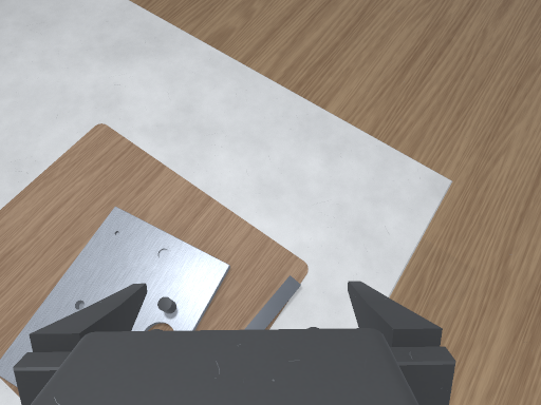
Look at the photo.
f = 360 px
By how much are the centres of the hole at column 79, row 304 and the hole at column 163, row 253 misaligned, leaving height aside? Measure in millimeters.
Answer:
Approx. 100 millimetres
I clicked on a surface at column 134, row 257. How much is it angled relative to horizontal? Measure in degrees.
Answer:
Approx. 0°
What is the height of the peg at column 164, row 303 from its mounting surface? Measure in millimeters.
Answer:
Approx. 24 millimetres
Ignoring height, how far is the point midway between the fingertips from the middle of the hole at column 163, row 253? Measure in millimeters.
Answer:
Approx. 136 millimetres
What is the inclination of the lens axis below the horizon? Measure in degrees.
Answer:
Approx. 66°
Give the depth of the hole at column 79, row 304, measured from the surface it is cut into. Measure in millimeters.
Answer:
Approx. 10 millimetres
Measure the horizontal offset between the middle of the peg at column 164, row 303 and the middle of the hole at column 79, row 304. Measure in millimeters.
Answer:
Approx. 96 millimetres
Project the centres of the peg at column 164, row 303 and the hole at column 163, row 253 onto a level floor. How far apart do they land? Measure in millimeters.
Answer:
Approx. 60 millimetres
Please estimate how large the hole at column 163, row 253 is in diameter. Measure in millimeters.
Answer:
Approx. 13 millimetres
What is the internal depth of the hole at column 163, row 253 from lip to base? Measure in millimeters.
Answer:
Approx. 4 millimetres
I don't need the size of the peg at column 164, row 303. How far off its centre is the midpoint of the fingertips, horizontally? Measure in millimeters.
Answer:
Approx. 95 millimetres
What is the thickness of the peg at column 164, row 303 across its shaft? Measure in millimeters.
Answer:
Approx. 14 millimetres
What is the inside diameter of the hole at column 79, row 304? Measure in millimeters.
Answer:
Approx. 10 millimetres
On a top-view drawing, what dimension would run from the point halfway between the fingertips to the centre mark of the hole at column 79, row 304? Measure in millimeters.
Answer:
Approx. 189 millimetres
